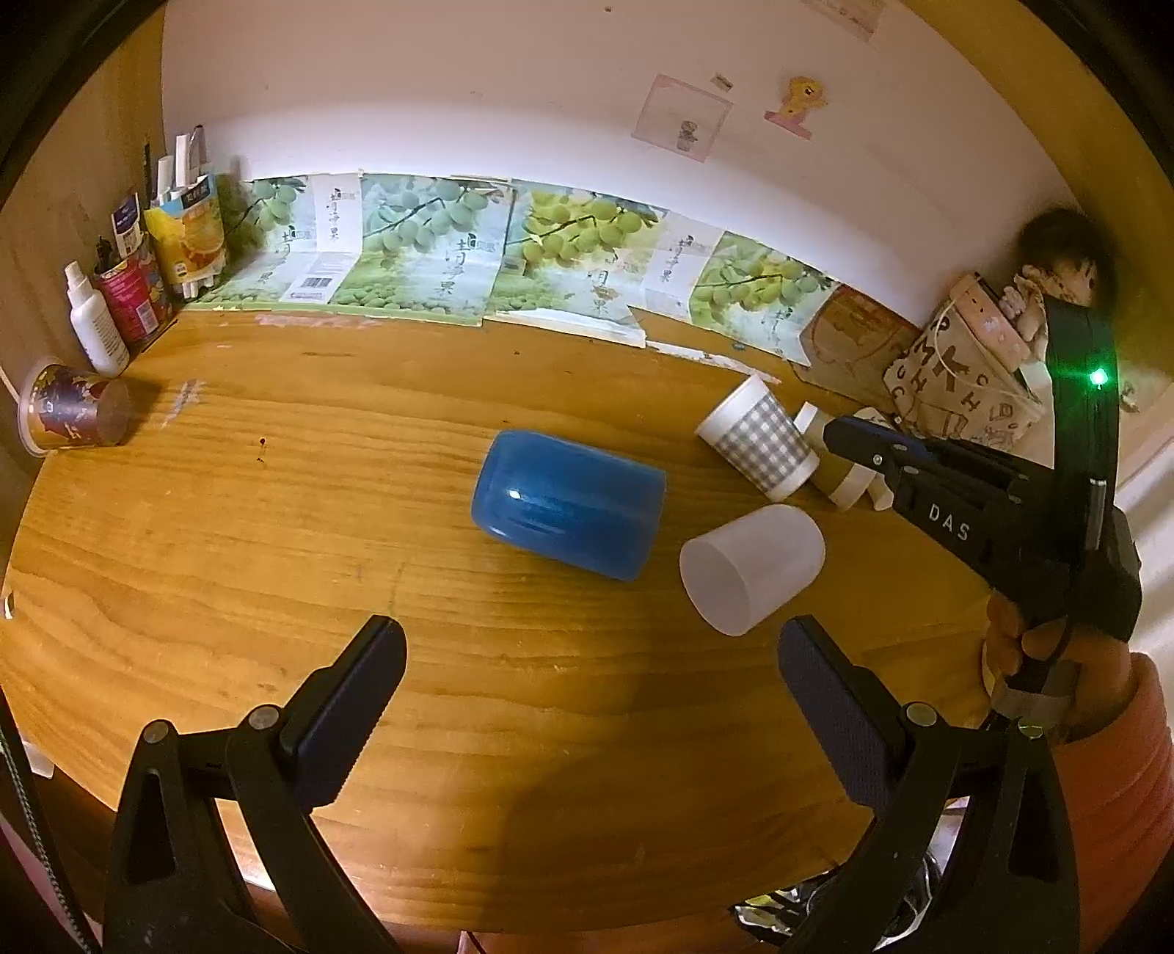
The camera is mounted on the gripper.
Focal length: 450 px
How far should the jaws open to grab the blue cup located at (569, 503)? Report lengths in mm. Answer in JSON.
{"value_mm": 67}

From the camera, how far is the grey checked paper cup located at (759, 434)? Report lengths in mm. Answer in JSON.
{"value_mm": 312}

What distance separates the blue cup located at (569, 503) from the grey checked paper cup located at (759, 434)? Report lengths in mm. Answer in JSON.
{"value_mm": 159}

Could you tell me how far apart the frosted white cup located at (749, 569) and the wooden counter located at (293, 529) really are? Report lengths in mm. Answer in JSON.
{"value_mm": 279}

